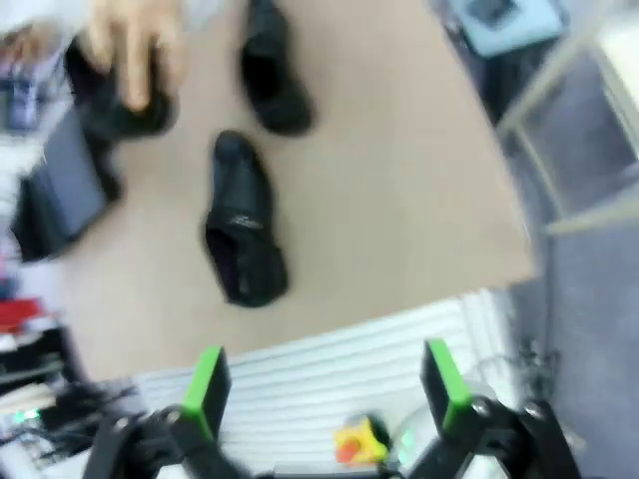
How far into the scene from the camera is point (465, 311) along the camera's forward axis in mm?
546

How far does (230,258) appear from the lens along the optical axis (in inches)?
19.39

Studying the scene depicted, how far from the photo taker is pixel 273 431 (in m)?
0.771

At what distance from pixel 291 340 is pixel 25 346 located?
1894mm

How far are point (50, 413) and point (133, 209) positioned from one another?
2922mm

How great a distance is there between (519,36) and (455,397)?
0.928 m

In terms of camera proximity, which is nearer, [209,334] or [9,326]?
[209,334]

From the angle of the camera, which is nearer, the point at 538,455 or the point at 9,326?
the point at 538,455

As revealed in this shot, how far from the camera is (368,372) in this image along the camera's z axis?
637 mm

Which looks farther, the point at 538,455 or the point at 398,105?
the point at 398,105

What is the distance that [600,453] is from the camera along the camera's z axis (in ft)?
3.250

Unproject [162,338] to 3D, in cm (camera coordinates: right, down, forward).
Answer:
(-33.1, 19.3, 70.2)

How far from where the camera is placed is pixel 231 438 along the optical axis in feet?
2.774

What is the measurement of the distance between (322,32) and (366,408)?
65.4cm

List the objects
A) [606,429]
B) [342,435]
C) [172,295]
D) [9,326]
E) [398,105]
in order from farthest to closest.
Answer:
[9,326] > [606,429] > [172,295] > [342,435] > [398,105]

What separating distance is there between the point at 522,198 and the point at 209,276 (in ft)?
3.513

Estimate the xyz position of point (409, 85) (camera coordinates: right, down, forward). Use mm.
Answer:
(115, -205, 419)

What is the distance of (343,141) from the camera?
0.470 metres

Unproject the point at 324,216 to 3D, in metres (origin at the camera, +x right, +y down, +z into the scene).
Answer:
(0.008, -0.043, 0.494)

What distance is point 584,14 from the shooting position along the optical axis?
866 mm

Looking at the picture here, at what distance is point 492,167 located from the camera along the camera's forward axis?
0.385 meters

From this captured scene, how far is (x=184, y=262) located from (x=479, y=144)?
20.75 inches

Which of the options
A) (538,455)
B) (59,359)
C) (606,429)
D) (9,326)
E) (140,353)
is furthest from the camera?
(59,359)
